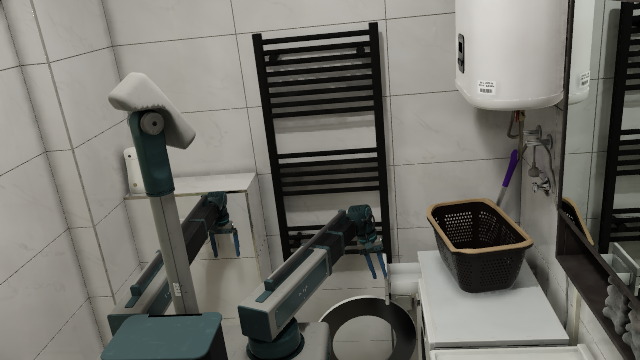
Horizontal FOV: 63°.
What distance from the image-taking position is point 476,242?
2.179 metres

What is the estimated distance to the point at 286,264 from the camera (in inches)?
53.02

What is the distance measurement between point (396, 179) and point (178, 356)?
1431mm

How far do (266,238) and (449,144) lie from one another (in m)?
0.915

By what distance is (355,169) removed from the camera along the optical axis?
2.171m

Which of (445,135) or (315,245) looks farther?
(445,135)

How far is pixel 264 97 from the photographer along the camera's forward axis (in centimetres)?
209.2

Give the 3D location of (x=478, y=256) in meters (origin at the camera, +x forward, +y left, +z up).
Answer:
(1.781, -0.538, -0.260)

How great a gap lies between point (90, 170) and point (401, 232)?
130.7 centimetres

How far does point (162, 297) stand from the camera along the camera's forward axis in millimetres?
1378

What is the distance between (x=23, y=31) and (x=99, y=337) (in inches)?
46.86

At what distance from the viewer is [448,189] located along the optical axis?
7.394 feet

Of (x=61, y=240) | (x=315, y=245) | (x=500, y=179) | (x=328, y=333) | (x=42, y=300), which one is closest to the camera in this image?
(x=328, y=333)

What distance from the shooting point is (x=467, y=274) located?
72.21 inches

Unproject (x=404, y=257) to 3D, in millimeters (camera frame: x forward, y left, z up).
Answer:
(2389, -385, -353)

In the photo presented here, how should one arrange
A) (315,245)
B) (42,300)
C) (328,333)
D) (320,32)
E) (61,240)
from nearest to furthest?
(328,333) → (315,245) → (42,300) → (61,240) → (320,32)

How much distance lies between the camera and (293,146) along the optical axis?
2244 millimetres

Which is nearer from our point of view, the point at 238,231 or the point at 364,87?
the point at 364,87

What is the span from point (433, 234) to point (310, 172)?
2.056ft

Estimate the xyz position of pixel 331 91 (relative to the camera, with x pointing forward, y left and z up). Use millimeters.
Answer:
(2061, -45, 348)

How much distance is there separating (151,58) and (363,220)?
1.146 metres

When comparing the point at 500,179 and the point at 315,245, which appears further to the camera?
the point at 500,179

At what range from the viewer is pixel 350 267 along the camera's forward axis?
2431mm
